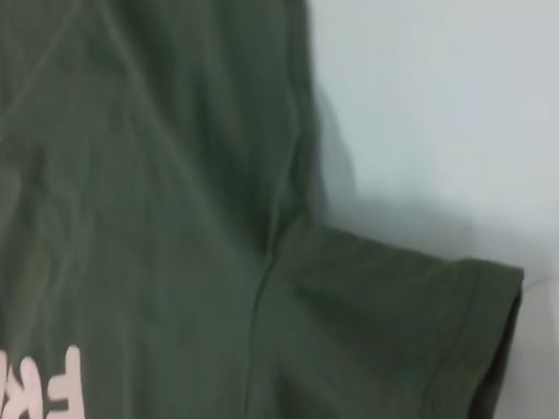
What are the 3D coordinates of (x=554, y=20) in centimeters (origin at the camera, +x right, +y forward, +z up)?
(10.4, 24.5, 7.1)

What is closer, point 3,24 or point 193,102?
point 193,102

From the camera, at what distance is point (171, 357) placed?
0.329 m

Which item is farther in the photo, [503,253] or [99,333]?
[99,333]

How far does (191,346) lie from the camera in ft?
1.061

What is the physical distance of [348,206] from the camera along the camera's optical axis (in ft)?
0.941

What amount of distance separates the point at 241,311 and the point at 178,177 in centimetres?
8.1

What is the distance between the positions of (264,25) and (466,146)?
126mm

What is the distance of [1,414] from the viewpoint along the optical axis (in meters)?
0.406

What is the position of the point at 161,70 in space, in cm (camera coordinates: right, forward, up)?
(-6.5, 35.9, 7.7)

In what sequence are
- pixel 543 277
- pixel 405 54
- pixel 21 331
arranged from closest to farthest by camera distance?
1. pixel 543 277
2. pixel 405 54
3. pixel 21 331

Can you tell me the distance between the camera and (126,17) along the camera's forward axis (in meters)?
0.389

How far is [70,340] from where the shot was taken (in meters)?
0.377

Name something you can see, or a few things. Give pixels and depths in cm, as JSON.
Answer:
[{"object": "lettering", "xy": [20, 408], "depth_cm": 39.6}, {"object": "tabletop", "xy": [476, 65], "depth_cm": 26.1}]

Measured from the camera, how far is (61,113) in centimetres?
41.3

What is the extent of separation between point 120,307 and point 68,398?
6.5cm

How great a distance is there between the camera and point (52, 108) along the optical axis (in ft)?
1.375
